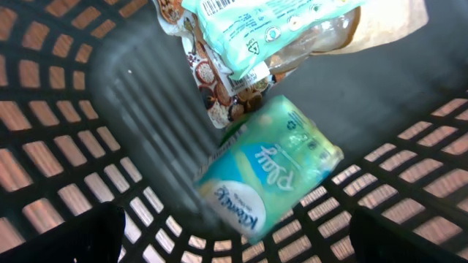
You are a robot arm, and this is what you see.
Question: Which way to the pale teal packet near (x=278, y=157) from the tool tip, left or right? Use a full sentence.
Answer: Horizontally, the pale teal packet near (x=278, y=157) is offset from the gripper to the right.

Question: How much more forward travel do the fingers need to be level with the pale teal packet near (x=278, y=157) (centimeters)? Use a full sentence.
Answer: Measured along the approach axis, the fingertips are short of the pale teal packet near (x=278, y=157) by 3.9 cm.

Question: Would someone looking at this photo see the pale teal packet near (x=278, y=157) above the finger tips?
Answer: Yes.

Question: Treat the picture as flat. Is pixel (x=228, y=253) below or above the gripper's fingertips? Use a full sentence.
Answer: Pixel (x=228, y=253) appears below the gripper's fingertips in the picture.

